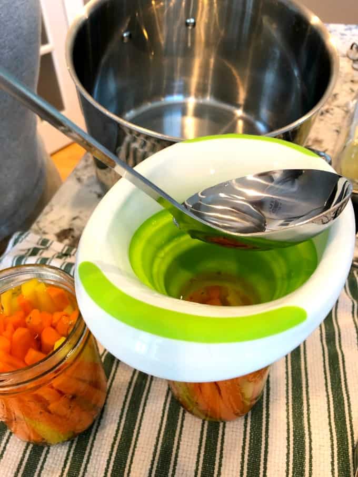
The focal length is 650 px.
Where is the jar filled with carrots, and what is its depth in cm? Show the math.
Pixel: (224, 390)
Opposite edges: (217, 278), (220, 420)
Apparent size = √((220 − 217)² + (420 − 278)²) = 142 px
True size ≈ 9.8 cm
Distance from the camera = focal length × true size / apparent size = 650 × 9.8 / 142 = 44.9 cm
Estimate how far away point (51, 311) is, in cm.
45.5
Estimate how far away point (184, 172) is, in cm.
42.9
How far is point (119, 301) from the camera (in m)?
0.352
